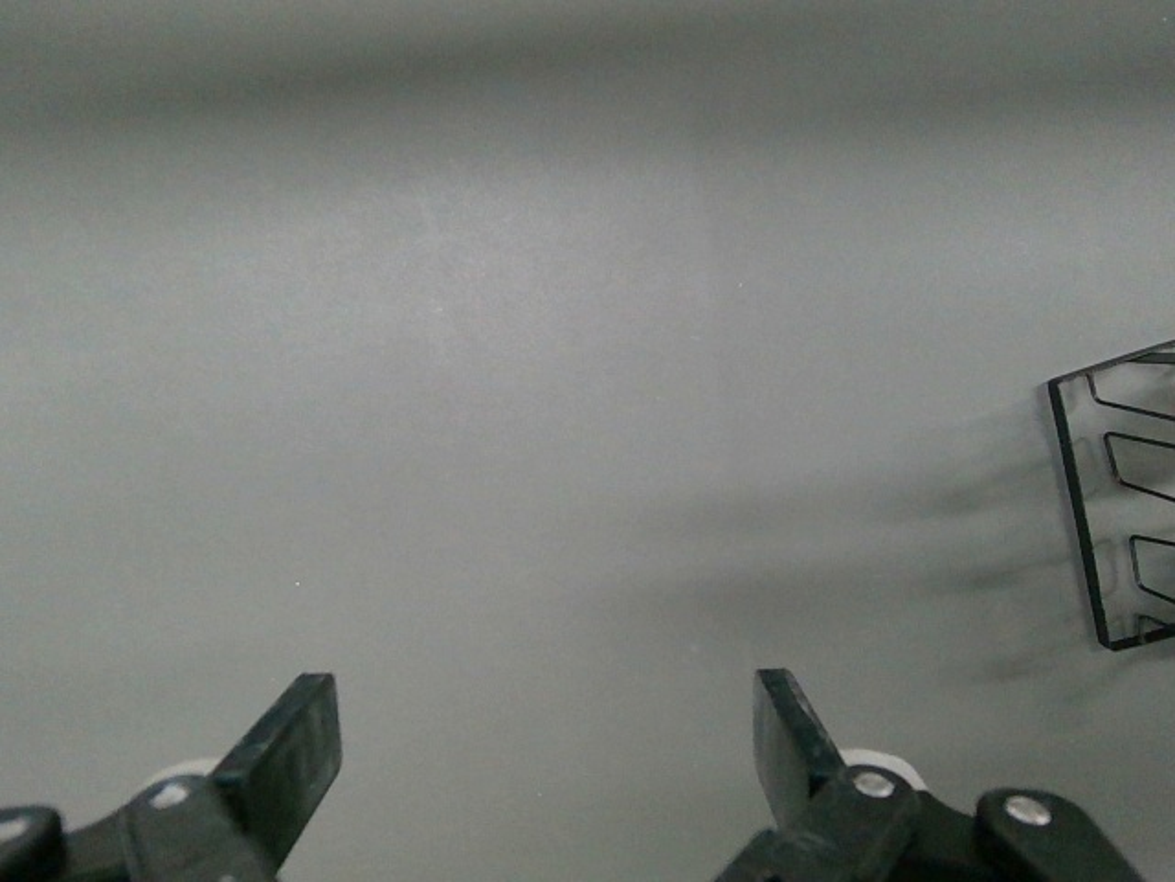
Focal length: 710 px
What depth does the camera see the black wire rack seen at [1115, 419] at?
550 millimeters
